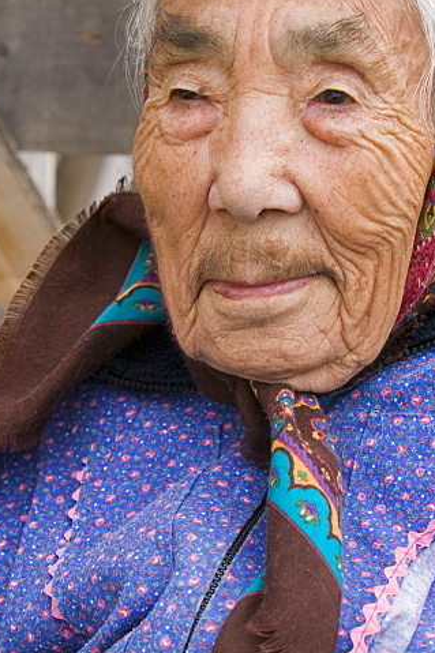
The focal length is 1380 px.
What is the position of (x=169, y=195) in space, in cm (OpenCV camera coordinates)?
(-6, -16, 169)

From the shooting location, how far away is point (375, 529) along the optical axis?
157 centimetres

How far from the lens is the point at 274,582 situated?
1.47m

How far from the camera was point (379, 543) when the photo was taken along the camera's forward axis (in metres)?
1.55

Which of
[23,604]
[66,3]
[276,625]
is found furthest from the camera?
[66,3]

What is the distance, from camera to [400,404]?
64.9 inches

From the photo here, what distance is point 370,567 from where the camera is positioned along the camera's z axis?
153 cm

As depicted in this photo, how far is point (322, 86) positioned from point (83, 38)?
46.1 inches

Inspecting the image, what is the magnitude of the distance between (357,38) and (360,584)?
618 mm

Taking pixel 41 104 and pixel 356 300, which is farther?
pixel 41 104

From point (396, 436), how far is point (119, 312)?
435 millimetres

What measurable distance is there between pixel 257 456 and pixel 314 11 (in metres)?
0.53

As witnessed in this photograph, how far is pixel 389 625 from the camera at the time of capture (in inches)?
58.4

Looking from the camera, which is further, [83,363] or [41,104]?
[41,104]

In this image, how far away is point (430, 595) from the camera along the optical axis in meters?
1.52

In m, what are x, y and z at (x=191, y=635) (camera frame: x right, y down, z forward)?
(-0.03, 0.34, 1.52)

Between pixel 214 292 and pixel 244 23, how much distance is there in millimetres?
314

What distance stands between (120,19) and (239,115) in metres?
1.04

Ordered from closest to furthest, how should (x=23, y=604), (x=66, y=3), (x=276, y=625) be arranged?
(x=276, y=625), (x=23, y=604), (x=66, y=3)

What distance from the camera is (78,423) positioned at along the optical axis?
6.12ft

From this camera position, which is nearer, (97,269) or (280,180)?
(280,180)

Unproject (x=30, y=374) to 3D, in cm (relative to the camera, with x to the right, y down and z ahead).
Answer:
(-25, 6, 183)

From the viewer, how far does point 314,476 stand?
1.56 meters
